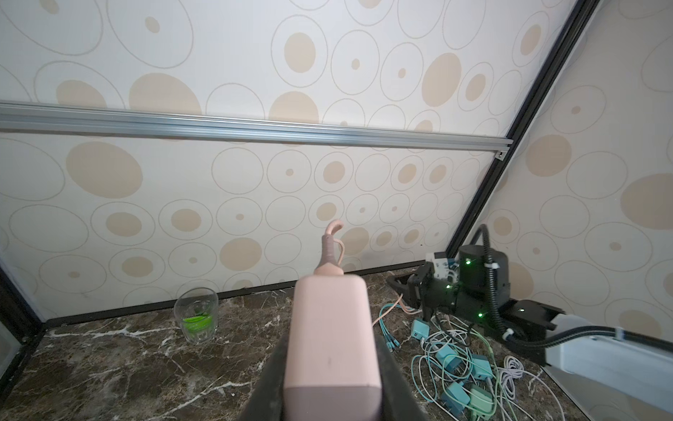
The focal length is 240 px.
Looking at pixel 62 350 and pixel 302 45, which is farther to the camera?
pixel 62 350

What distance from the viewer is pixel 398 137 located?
1.882ft

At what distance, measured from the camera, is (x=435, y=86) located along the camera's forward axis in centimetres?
57.3

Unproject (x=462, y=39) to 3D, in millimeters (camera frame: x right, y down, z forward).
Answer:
(278, -352, 537)

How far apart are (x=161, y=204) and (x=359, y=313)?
0.556m

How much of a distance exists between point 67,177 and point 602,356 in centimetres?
81.5

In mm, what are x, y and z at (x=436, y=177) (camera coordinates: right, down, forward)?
(301, -93, 737)

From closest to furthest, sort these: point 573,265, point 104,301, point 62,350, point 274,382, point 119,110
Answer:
1. point 274,382
2. point 119,110
3. point 62,350
4. point 104,301
5. point 573,265

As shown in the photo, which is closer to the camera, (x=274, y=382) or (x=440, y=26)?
(x=274, y=382)

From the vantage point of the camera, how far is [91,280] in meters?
0.516

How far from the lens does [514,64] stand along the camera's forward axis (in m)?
0.619

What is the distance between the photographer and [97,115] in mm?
353

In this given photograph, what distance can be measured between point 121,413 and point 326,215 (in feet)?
1.773

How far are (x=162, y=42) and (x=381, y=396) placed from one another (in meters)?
0.499

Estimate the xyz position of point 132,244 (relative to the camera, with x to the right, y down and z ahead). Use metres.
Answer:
(-0.445, 0.070, 0.512)

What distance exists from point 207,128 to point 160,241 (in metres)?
0.286

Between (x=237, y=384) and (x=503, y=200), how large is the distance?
87.3 centimetres

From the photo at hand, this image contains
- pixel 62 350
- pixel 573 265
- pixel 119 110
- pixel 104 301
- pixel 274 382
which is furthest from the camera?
pixel 573 265

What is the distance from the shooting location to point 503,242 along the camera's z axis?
78.8 centimetres

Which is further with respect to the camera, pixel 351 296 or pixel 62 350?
pixel 62 350

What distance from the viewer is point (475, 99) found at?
63.3cm

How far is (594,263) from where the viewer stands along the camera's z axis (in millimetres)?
592

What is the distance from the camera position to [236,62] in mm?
409
